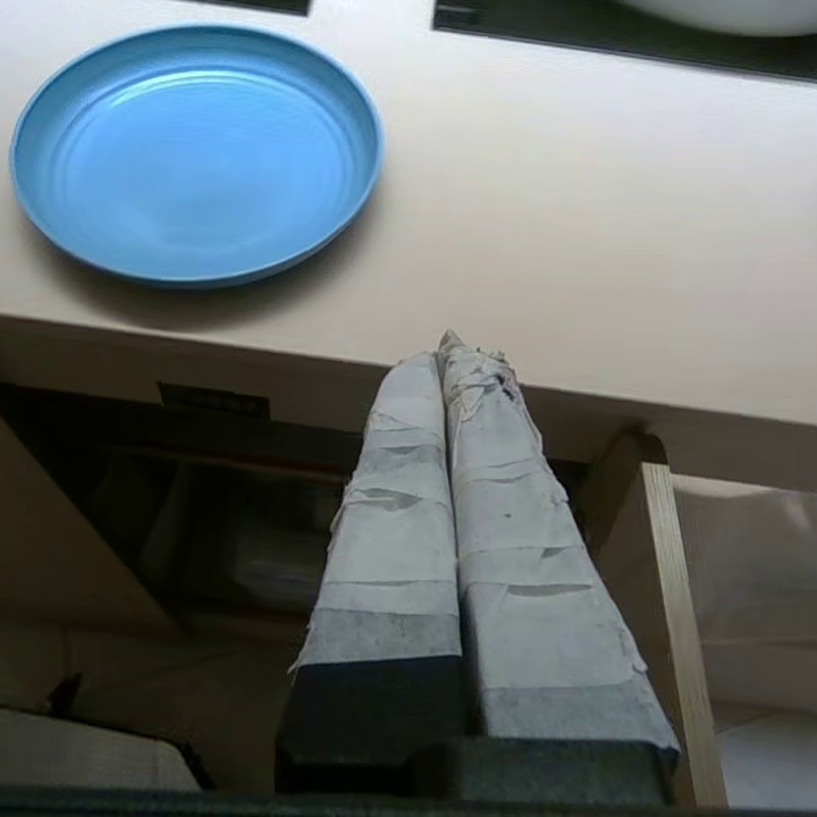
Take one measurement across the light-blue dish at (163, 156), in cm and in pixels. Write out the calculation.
Real size ≈ 19.5 cm
Edge pixels: (10, 156), (379, 156)
Apparent size = 379 − 10 = 369 px
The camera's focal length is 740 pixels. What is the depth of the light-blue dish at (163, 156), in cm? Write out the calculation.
Depth = focal length × real size ÷ apparent size = 740 × 19.5 ÷ 369 = 39.1 cm
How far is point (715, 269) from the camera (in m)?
0.41
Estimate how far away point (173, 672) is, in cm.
124.7
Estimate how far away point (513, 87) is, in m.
0.47
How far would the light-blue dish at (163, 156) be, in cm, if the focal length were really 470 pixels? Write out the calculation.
Depth = focal length × real size ÷ apparent size = 470 × 19.5 ÷ 369 = 24.8 cm
